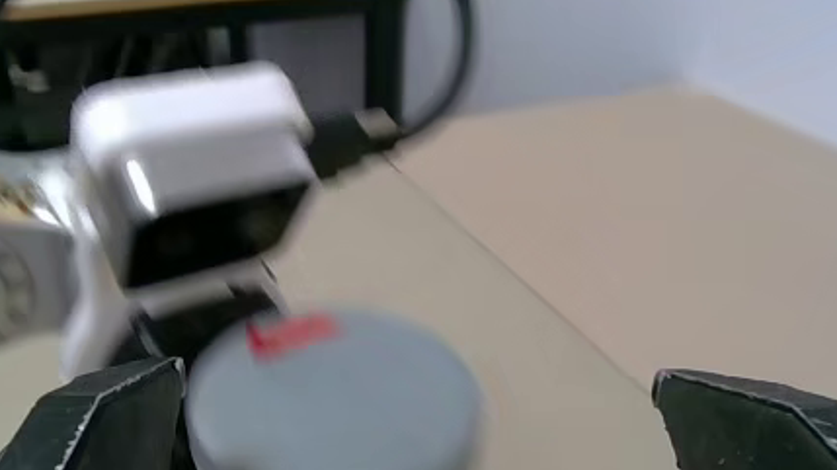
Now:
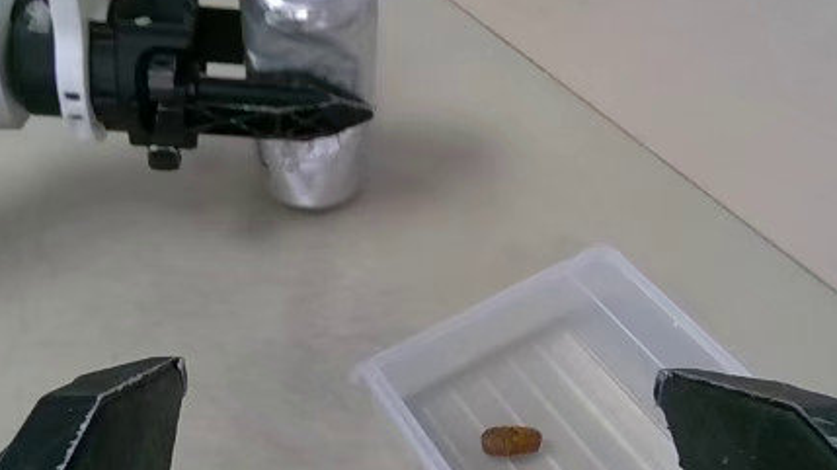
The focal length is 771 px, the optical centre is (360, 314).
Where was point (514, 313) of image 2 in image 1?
out of view
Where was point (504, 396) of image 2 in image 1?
out of view
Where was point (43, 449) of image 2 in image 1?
on the gripper
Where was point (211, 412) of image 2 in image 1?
out of view
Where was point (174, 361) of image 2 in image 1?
on the gripper
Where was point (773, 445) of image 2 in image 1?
on the gripper
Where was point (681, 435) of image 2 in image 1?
on the gripper
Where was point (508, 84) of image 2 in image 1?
out of view
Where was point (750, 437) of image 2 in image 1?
on the gripper
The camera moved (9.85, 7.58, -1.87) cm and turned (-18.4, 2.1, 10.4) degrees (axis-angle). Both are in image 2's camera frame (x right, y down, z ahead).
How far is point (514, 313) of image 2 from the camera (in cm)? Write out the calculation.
In image 1: out of view, so can't triangulate
Depth by eye ≈ 30.4 cm
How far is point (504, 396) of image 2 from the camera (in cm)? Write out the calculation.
In image 1: out of view, so can't triangulate
Depth by eye ≈ 28.7 cm
